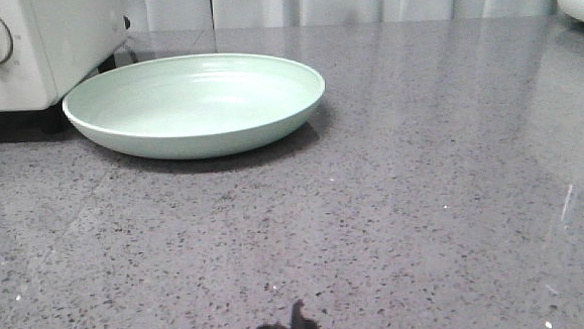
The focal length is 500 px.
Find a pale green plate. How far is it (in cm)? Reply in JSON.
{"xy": [208, 105], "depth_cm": 42.0}
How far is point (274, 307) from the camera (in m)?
0.213
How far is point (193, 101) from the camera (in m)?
0.430
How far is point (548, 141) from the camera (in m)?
0.342
